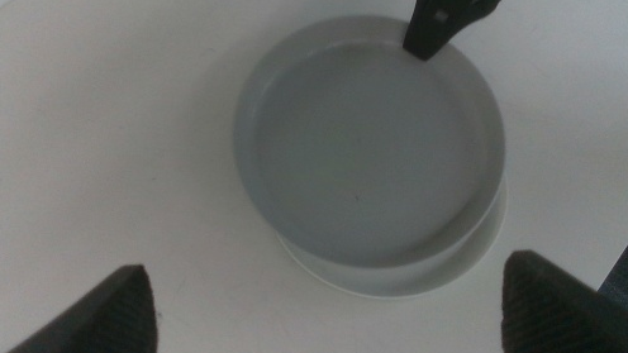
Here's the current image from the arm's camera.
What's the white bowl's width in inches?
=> 8.5 inches.
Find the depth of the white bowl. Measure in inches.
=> 16.4 inches.
